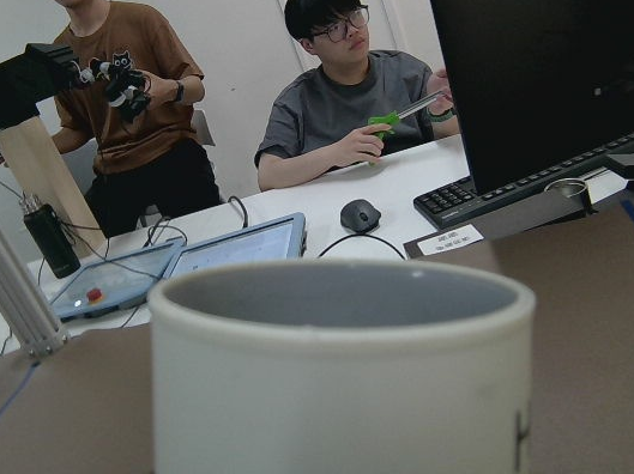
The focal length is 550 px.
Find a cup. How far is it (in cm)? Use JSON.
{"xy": [303, 365], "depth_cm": 9.3}
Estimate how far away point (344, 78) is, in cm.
150.4
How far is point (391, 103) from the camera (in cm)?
148.6
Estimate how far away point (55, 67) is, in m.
1.346
